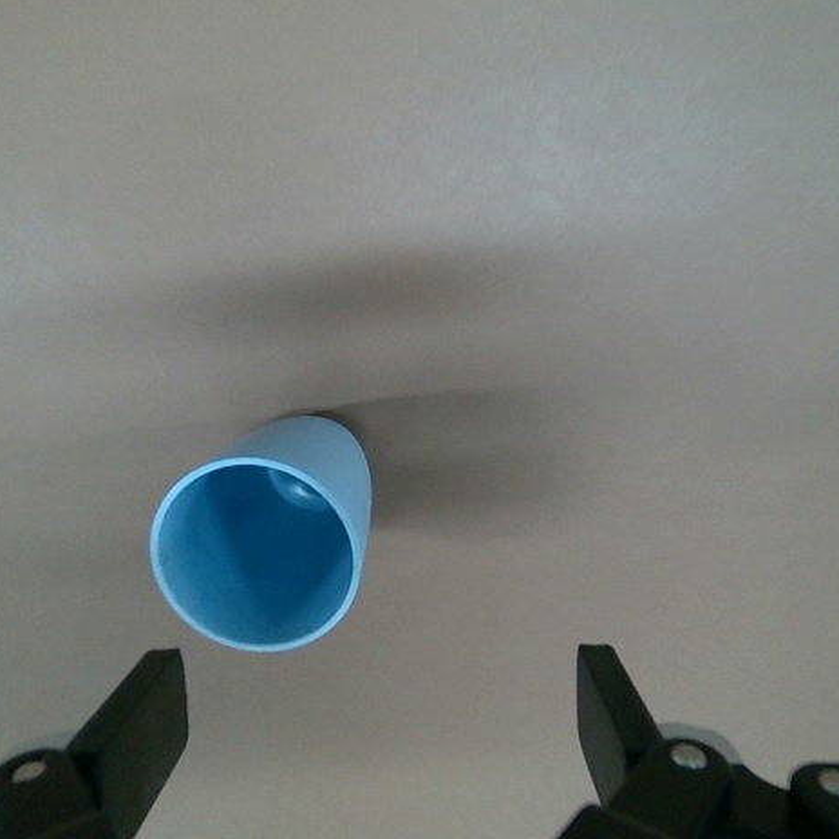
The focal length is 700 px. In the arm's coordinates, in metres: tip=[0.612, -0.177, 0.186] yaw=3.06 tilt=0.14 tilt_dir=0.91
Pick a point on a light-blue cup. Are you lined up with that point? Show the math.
Light-blue cup: pixel (261, 532)
Where the gripper would land: (432, 434)
Offset right in the picture ~ -0.080 m
Offset up in the picture ~ -0.039 m
Picture right, in the arm's axes = (cos(yaw), sin(yaw)) = (cos(3.06), sin(3.06)) = (-0.997, 0.082)
Picture up, in the arm's axes = (-sin(yaw), cos(yaw)) = (-0.082, -0.997)
Move = offset right * picture right + offset up * picture up = -0.080 * (-0.997, 0.082) + (-0.039) * (-0.082, -0.997) = (0.083, 0.032) m
Goal = tip + move = (0.612, -0.177) + (0.083, 0.032) = (0.695, -0.145) m
Length of the move = sqrt(0.083**2 + 0.032**2) = 0.089 m
Lined up (within 0.02 m)? 0.089 >= 0.02, so no
